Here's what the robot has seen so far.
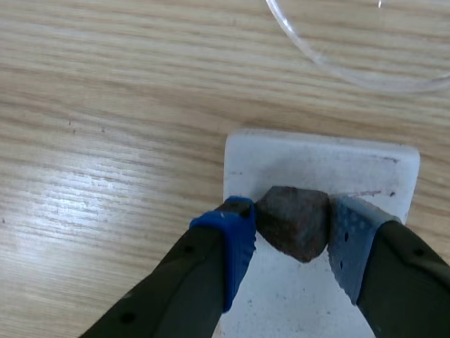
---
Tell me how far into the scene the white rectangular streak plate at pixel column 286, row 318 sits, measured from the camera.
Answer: 14 centimeters from the camera.
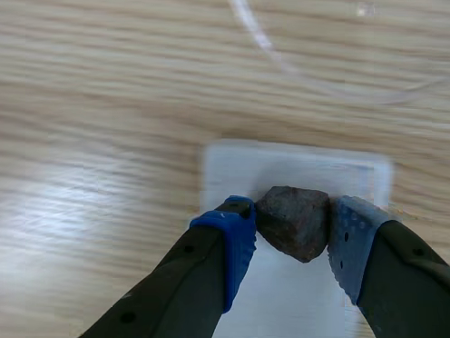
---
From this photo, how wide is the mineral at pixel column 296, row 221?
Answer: Best guess: 3 centimeters.
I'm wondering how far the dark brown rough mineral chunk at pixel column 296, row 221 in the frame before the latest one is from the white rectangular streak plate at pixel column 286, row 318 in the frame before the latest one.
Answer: Approximately 4 centimeters.
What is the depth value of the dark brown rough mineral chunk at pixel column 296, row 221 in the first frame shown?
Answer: Estimated at 13 centimeters.
